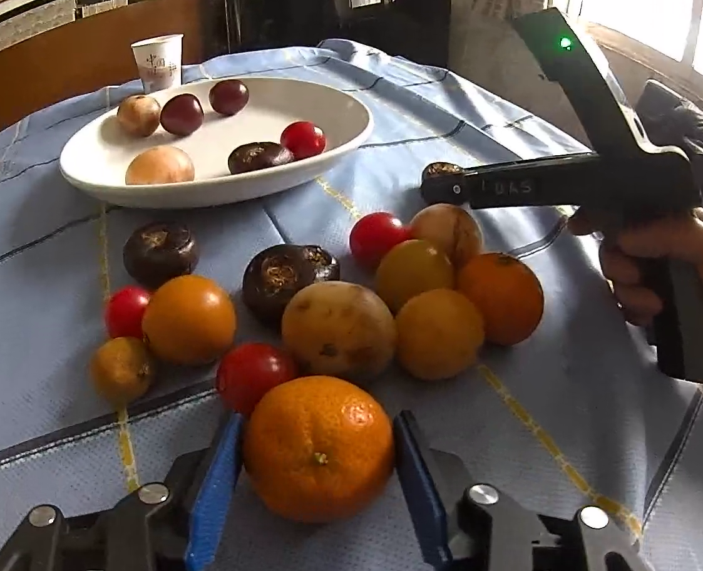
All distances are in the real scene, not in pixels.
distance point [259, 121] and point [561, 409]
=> 13.4 inches or so.
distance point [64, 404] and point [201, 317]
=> 3.2 inches or so.
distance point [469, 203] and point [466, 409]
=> 4.4 inches or so.
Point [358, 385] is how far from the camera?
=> I'd estimate 5.8 inches.
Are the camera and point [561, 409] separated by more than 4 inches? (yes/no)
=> yes
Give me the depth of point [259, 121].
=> The depth is 13.5 inches.
